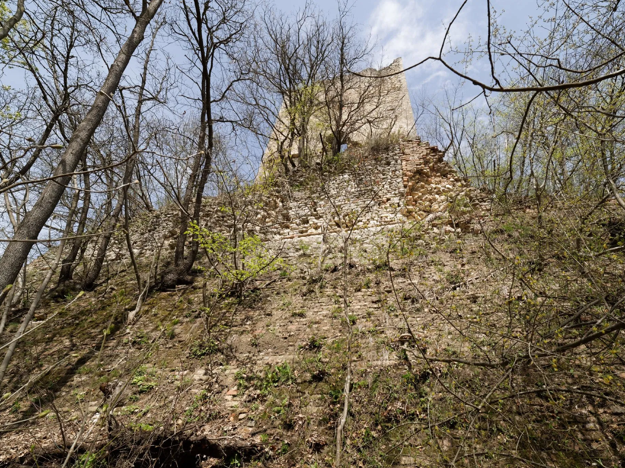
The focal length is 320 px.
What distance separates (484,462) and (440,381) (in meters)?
0.69

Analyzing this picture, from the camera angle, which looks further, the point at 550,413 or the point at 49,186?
the point at 49,186

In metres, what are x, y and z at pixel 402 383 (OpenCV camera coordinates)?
(0.98, 1.62, 3.44)

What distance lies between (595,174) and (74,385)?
304 inches

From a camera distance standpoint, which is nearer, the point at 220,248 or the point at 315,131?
the point at 220,248

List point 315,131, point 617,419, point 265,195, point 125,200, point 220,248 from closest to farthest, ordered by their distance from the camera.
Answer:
point 617,419 < point 125,200 < point 220,248 < point 265,195 < point 315,131

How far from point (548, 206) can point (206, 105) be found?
691 cm

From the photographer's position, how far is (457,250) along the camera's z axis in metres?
4.96

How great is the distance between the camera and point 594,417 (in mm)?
2684

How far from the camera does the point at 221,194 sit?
786 cm

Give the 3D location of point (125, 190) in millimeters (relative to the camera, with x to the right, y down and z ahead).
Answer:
(-3243, -757, 5703)

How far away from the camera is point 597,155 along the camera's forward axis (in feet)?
13.6

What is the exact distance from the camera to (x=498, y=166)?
9583 mm

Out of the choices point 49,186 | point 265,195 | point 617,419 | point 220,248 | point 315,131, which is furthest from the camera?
point 315,131

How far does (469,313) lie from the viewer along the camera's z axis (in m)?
4.02

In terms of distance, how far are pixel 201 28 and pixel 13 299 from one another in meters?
6.24

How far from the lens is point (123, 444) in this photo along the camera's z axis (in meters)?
3.24

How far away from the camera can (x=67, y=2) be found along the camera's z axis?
4911 millimetres

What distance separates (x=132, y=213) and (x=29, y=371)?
536 centimetres

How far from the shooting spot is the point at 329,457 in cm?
299

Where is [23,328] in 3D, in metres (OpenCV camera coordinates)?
(-3.47, 1.14, 4.00)

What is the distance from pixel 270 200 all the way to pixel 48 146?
24.2 feet

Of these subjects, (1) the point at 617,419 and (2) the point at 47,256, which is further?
(2) the point at 47,256
